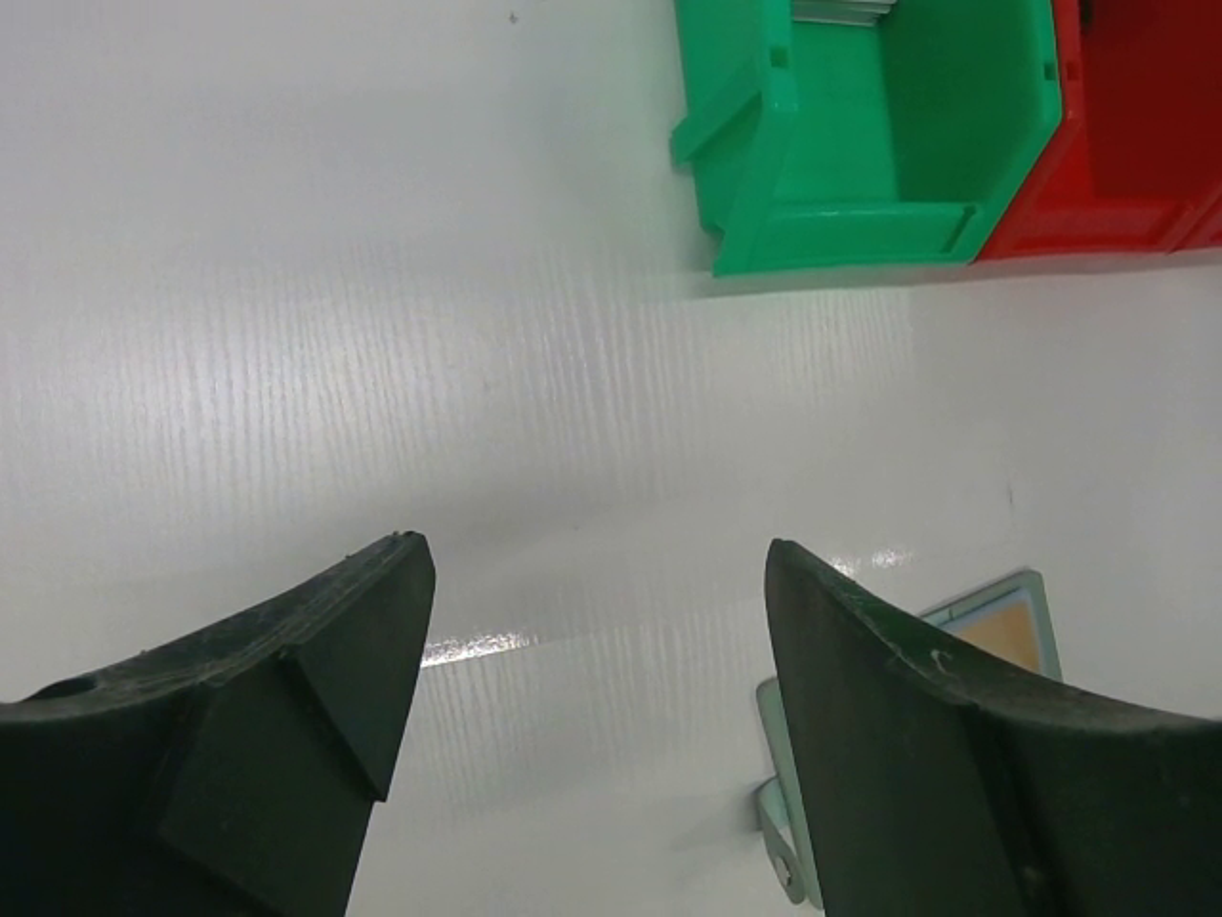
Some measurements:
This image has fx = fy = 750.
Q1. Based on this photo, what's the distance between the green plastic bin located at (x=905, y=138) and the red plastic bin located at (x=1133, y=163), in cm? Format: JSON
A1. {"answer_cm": 12.3}

